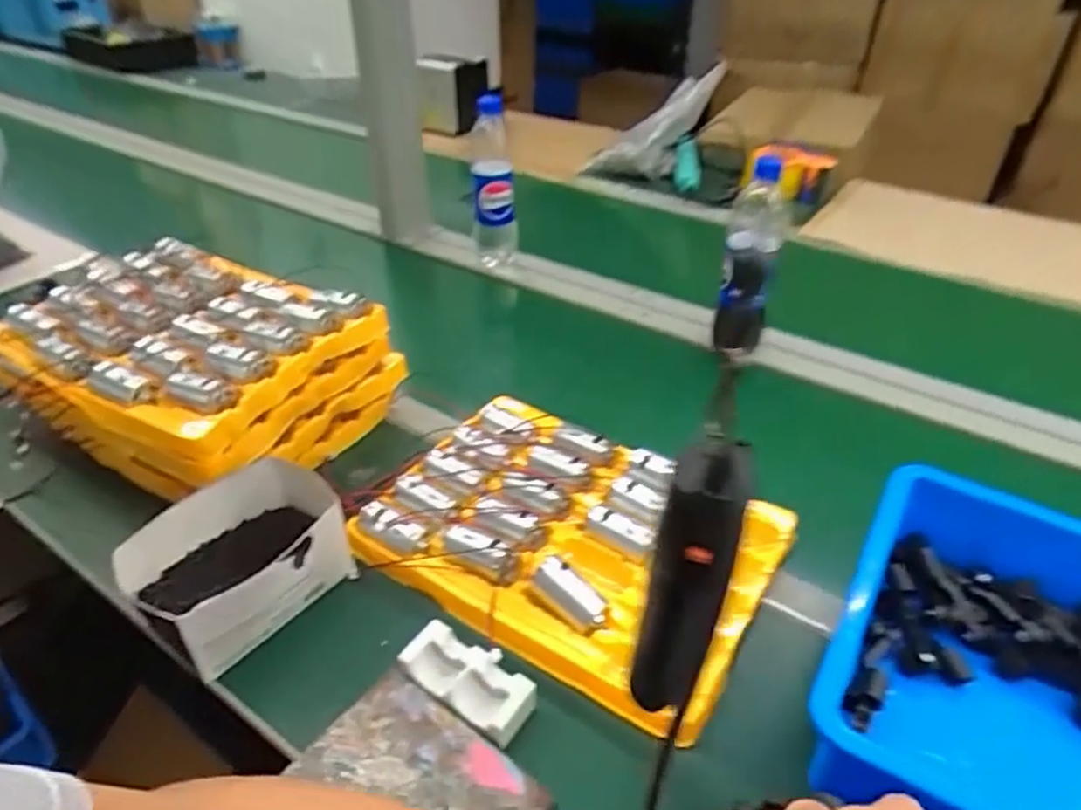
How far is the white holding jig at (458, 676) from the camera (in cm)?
49.3
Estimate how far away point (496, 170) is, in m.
0.965
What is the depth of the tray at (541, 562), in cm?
60.6
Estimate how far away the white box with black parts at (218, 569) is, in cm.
54.4
